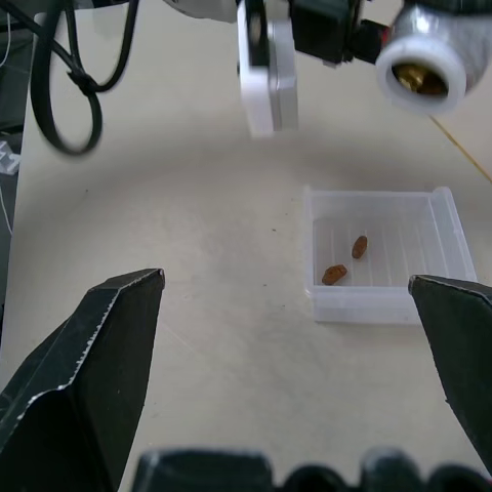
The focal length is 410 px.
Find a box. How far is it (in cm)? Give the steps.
Pixel: (414, 231)
Endpoints: (305, 256), (470, 255)
Apparent size = sqrt((470 - 305)**2 + (256 - 255)**2) = 165 px
Real size ~ 11.1 cm
Distance = focal length * real size / apparent size = 410 * 11.1 / 165 = 27.6 cm
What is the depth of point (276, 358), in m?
0.26
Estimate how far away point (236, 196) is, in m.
0.34
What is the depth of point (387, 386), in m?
0.24
